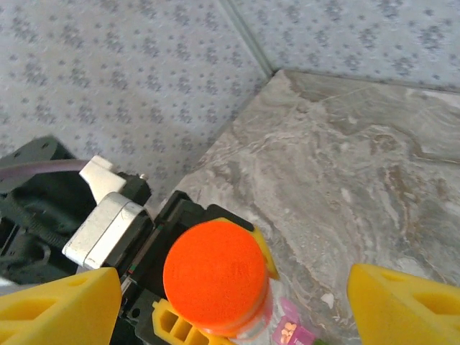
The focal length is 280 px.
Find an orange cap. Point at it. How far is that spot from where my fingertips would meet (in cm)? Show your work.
Where the fingertips would meet: at (234, 279), depth ≈ 9.3 cm
Orange cap: at (214, 272), depth ≈ 13.0 cm
Ahead = object depth - fingertip depth = 13.0 - 9.3 = 3.7 cm
Right of the fingertips ≈ -0.9 cm
Down from the fingertips ≈ 1.1 cm
Total distance = sqrt(ahead^2 + right^2 + down^2) = sqrt(3.7^2 + (-0.9)^2 + 1.1^2) = 4.0 cm
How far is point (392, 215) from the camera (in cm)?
43.4
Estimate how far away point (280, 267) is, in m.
0.491
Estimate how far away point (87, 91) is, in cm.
67.1
